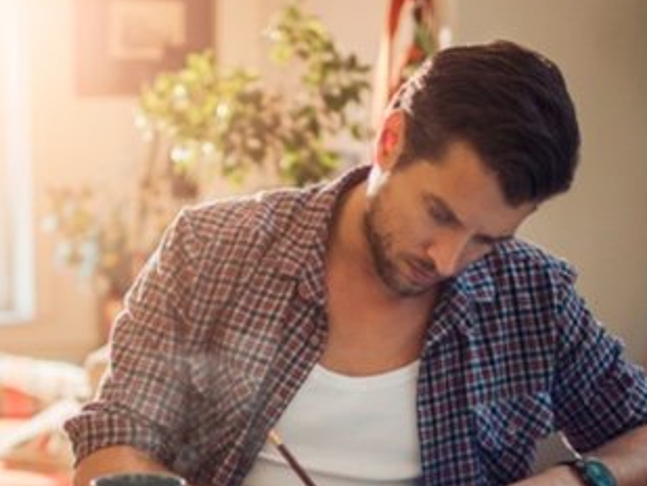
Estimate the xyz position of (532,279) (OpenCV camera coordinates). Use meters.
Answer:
(0.27, 0.05, 2.10)

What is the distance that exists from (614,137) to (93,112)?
321 cm

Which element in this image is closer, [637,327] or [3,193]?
[637,327]

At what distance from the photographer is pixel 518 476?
2071mm

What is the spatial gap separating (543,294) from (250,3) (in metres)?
4.67

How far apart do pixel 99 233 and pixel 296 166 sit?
1.86m

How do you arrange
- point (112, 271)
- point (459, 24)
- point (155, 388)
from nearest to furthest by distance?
1. point (155, 388)
2. point (459, 24)
3. point (112, 271)

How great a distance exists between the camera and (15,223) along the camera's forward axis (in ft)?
21.3

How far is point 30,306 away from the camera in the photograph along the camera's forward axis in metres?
6.46

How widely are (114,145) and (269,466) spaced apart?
4579 millimetres

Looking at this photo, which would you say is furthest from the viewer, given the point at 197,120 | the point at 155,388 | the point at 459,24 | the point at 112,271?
the point at 112,271

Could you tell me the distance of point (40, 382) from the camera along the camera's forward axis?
4999 millimetres

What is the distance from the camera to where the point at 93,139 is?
6.41 m

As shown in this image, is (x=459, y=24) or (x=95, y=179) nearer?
(x=459, y=24)

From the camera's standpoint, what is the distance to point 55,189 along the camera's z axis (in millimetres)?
6060

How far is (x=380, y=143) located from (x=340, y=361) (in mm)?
278

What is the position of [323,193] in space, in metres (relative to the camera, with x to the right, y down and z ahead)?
(0.00, -0.06, 2.07)

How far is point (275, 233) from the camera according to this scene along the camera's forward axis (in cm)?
204

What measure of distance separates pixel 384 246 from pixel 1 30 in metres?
4.78

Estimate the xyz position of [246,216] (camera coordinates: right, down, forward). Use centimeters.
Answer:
(-10, -3, 207)

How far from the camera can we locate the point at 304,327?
1974 mm

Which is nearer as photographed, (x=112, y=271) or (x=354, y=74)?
(x=354, y=74)

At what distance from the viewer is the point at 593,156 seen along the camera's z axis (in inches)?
142
